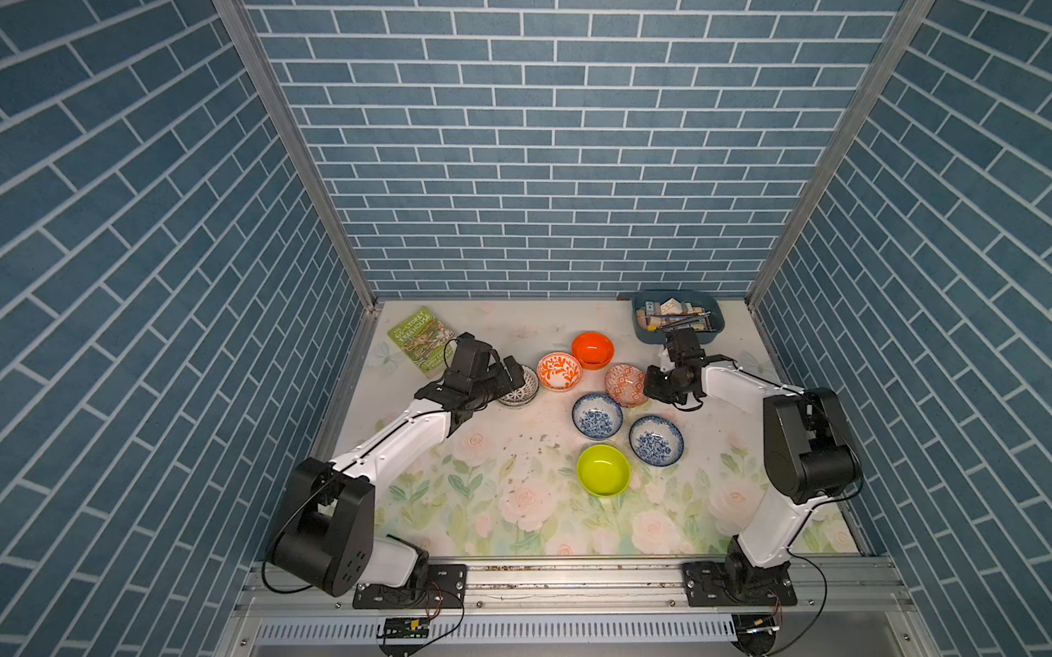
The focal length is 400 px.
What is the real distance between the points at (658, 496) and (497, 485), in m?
0.347
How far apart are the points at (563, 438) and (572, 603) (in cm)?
32.5
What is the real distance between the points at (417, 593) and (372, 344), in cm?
67.1
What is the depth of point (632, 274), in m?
1.202
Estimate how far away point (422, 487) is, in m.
0.872
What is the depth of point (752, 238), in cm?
111.0
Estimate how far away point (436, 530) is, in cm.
81.7
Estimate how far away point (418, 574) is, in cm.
65.8
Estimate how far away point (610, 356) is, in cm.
105.4
